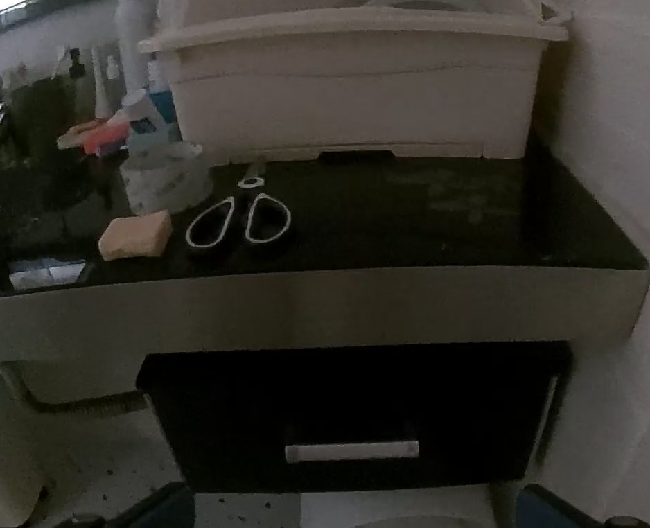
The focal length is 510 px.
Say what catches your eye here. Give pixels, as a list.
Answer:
- pale bar handle (353, 451)

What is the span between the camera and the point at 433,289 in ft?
1.14

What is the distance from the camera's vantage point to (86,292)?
366mm

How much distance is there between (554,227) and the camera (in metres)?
0.38

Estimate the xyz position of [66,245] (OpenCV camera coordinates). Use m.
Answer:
(-0.234, -0.025, 0.425)

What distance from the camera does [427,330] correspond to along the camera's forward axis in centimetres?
36.3

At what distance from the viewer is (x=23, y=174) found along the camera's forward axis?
633 mm

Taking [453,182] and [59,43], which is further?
[59,43]

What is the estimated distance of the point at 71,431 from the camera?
1.20 metres

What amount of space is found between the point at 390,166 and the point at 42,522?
1.13 m

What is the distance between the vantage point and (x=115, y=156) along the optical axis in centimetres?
60.4

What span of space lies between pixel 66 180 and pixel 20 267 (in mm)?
196

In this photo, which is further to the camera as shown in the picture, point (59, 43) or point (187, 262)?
point (59, 43)

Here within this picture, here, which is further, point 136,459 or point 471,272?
point 136,459

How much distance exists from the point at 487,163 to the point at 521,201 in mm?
82

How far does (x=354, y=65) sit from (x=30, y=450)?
3.530 feet

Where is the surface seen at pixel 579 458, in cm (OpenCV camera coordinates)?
(25.3, 18.4, 43.5)

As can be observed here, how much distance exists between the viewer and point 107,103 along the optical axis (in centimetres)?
77.1
